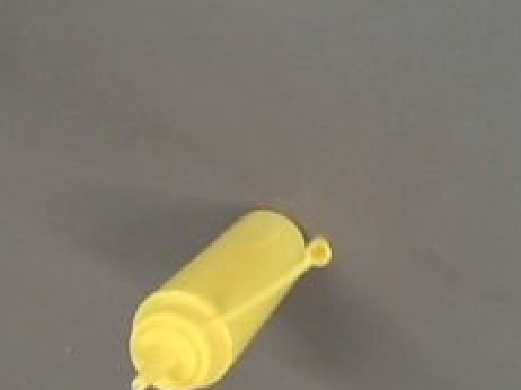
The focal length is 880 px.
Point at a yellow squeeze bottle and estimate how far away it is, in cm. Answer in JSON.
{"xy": [201, 318], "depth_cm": 37.2}
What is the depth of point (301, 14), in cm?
45.9
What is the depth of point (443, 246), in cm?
46.6
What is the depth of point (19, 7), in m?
0.522
